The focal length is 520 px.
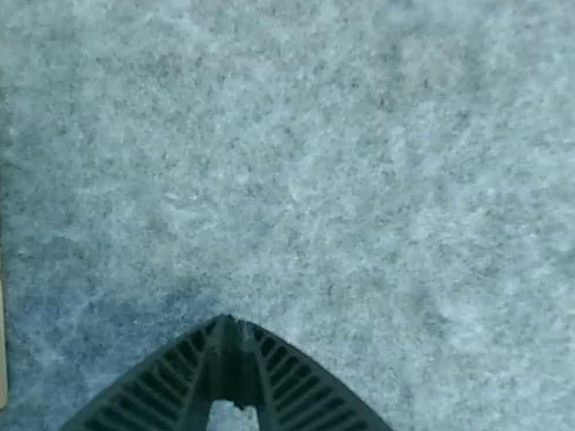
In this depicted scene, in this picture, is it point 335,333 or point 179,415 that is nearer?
point 179,415

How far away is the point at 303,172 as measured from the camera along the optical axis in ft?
0.484

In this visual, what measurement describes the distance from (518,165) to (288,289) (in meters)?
0.070

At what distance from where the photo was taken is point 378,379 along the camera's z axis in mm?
134

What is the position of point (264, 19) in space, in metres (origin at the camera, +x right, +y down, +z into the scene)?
(-0.007, -0.058, 0.158)

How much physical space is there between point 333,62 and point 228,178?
0.046 metres

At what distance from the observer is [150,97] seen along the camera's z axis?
0.155 m

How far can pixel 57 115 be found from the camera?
0.155 metres

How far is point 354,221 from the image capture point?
144 mm

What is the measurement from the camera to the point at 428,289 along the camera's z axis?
13.9 cm

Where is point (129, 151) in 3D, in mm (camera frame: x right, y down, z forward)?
(-46, -19, 151)

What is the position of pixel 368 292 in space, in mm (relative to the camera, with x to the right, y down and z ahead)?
(22, 20, 139)

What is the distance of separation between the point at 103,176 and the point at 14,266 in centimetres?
3.6

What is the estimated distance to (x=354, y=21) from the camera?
15.6 centimetres

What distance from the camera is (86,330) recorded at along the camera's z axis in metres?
0.141

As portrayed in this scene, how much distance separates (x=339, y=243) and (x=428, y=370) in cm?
3.9

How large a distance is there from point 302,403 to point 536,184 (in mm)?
90

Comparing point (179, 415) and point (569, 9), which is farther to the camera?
point (569, 9)

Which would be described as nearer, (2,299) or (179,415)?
(179,415)

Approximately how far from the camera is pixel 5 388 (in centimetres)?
13.7
